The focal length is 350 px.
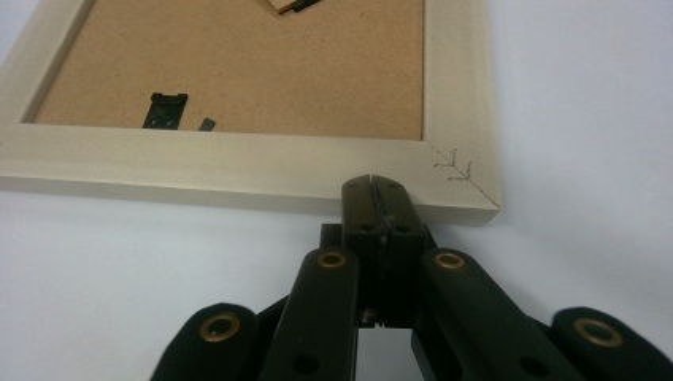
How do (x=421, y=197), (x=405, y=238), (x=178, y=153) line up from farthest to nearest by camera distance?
(x=178, y=153), (x=421, y=197), (x=405, y=238)

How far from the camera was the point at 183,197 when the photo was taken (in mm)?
142

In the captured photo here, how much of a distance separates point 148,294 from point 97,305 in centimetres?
2.2

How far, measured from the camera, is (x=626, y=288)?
133 millimetres

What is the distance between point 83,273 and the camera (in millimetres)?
149

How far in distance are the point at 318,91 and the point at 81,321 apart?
0.14 meters

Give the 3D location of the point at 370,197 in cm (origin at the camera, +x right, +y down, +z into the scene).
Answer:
(0.9, 0.2, 9.4)

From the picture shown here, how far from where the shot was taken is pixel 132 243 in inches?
6.00

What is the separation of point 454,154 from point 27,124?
0.20 m

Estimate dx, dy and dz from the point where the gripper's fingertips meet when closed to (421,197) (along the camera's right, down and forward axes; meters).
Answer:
(0.021, -0.004, 0.008)

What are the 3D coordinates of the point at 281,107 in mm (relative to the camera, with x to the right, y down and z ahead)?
(-26, -40, 165)

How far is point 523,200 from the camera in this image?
15.0 cm

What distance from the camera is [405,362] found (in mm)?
105

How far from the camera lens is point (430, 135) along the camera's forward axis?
137 mm

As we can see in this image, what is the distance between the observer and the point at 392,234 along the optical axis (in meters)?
0.08

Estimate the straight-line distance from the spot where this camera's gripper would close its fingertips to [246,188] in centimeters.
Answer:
4.5

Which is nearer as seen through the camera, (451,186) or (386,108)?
(451,186)

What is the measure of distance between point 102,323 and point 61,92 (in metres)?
0.12

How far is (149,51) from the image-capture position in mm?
185

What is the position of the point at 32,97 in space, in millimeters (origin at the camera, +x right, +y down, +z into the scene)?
(-151, -46, 171)

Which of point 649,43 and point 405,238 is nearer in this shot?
point 405,238

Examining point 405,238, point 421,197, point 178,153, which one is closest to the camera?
point 405,238

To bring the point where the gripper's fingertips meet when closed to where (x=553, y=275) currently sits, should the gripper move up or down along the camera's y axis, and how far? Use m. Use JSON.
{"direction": "down", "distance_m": 0.028}

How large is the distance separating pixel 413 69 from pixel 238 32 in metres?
0.10

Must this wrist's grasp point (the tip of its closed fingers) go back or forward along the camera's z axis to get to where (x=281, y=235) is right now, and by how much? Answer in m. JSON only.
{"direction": "forward", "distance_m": 0.028}

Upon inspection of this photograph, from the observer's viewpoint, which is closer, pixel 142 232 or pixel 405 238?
pixel 405 238
